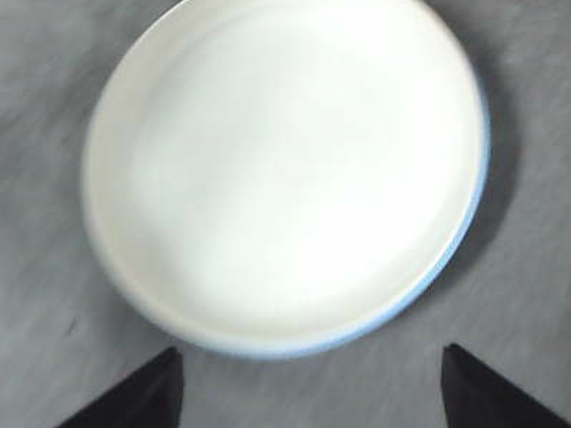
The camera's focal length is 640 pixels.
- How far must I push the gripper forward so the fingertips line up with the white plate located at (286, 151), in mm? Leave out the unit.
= 227
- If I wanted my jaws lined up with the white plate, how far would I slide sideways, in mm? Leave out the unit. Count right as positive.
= -12
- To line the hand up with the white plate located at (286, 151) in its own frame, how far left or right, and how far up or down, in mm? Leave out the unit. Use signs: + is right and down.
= (-12, 21)
